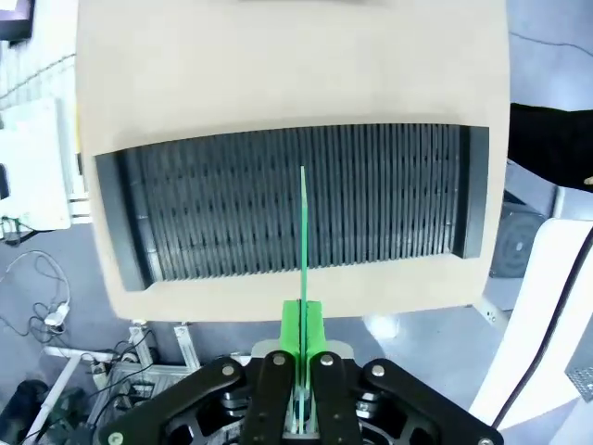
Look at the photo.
From this vantage point, how far off is the rack located at (233, 204)? Reply in plain English.
The rack located at (233, 204) sits about 0.388 m away.

Taking depth into account, what's the distance between the spot at pixel (281, 14) and the rack located at (233, 204)? Reply in plain English.
Roughly 0.238 m.

Checking: how far is the spot at pixel (281, 14) from my camera right now? Reply in plain English.
About 0.334 m from the camera.

What is the distance between the camera and the spot at pixel (371, 234)? Reply in plain English.
Maybe 0.416 m.

Depth of the spot at pixel (313, 291) from the viewer? Reply in plain English.
Approximately 0.460 m.

Of the spot at pixel (200, 277) and the spot at pixel (71, 291), which one is farther from the camera? Reply in plain English.
The spot at pixel (71, 291) is more distant.

Need the farther of the spot at pixel (150, 177) and the spot at pixel (523, 171) from the camera. Reply in plain English.
It would be the spot at pixel (523, 171).

